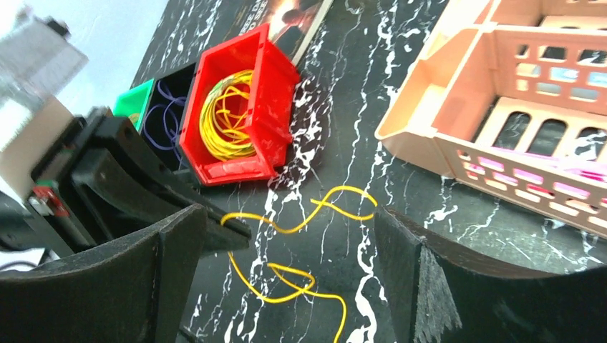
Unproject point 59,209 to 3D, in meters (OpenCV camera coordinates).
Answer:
(-0.120, 0.017, 0.150)

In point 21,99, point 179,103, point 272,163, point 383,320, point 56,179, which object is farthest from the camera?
point 179,103

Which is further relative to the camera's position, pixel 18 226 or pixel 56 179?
pixel 18 226

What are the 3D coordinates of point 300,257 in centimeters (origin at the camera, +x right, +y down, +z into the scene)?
(-0.4, 8.8, 32.8)

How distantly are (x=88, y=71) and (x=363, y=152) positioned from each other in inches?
28.67

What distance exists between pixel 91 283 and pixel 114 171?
0.113 metres

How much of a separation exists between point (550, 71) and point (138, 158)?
0.273 metres

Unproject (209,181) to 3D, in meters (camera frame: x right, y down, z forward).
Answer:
(-0.122, 0.008, 0.400)

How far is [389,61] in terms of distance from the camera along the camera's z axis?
1.136 ft

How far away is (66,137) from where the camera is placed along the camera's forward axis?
16.4 cm

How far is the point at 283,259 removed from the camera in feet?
1.112

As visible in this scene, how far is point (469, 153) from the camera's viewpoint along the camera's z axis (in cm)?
19.2

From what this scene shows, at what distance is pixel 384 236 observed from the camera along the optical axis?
5.22 inches

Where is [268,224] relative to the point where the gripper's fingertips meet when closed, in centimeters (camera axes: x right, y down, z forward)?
(-3.5, 4.1, 21.8)

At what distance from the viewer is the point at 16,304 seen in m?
0.051

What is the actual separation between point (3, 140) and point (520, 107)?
327mm

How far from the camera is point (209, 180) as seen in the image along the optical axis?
0.400m

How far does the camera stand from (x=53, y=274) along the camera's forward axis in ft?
0.205

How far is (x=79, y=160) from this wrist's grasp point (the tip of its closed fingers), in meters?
0.110

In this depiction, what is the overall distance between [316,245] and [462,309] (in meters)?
0.258

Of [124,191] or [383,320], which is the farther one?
[383,320]

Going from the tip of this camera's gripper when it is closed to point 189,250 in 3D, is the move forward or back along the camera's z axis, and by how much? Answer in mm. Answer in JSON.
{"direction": "back", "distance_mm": 23}

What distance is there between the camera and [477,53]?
207mm

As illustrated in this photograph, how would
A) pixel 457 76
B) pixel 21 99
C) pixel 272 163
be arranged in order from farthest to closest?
pixel 272 163 → pixel 457 76 → pixel 21 99

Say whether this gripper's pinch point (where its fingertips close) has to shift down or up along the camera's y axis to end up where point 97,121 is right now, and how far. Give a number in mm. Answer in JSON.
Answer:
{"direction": "up", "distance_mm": 48}

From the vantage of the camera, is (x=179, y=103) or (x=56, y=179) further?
(x=179, y=103)
